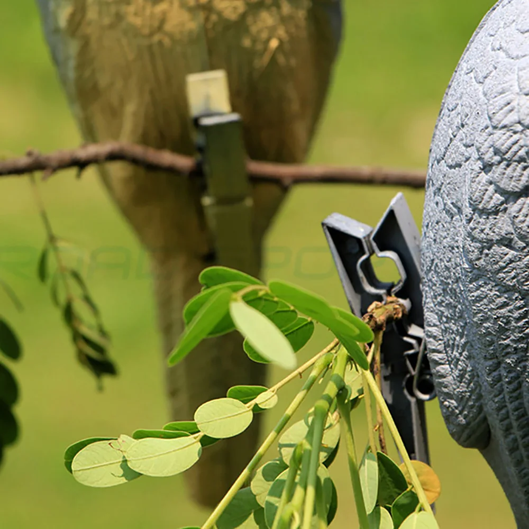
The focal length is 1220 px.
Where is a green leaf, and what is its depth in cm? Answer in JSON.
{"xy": [201, 324], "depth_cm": 31.3}
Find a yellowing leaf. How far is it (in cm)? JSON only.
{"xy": [425, 479], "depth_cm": 39.2}
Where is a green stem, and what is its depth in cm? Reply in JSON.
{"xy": [398, 441], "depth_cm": 35.9}
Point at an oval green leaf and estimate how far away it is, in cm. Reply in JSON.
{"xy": [163, 455], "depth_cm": 35.6}
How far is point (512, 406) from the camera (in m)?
0.379
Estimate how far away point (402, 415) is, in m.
0.439
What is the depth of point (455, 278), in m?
0.378
